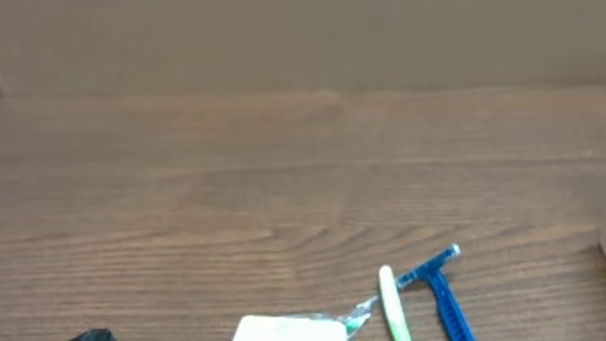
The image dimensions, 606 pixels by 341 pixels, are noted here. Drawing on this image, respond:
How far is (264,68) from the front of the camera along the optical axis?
61.5 cm

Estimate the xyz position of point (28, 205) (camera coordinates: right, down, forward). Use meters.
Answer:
(-0.209, 0.027, 0.479)

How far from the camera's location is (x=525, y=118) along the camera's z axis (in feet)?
1.701

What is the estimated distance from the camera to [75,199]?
1.562 feet

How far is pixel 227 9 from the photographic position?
585mm

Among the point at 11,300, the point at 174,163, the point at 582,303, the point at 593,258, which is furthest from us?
the point at 174,163

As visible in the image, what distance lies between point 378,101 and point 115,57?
28.2 cm

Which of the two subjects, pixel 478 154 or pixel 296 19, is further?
pixel 296 19

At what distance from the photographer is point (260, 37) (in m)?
0.596

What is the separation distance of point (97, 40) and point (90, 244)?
0.925 feet

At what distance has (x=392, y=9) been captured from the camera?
0.560 m

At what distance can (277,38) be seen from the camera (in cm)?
59.4

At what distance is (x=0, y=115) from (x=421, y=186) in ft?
1.491

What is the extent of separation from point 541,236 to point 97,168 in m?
0.371

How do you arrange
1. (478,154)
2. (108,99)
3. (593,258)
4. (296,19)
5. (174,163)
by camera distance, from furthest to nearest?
(108,99)
(296,19)
(174,163)
(478,154)
(593,258)

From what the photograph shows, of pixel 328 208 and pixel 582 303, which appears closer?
pixel 582 303

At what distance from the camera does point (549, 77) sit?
0.574m

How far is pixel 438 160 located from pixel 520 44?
0.623ft

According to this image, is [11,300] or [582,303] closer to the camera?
[582,303]

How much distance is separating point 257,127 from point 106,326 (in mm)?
256

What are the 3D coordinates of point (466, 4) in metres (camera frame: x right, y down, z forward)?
(0.165, -0.168, 0.545)

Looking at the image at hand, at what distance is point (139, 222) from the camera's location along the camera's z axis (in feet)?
1.441

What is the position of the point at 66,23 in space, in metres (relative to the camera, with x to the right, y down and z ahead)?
(-0.236, -0.150, 0.618)
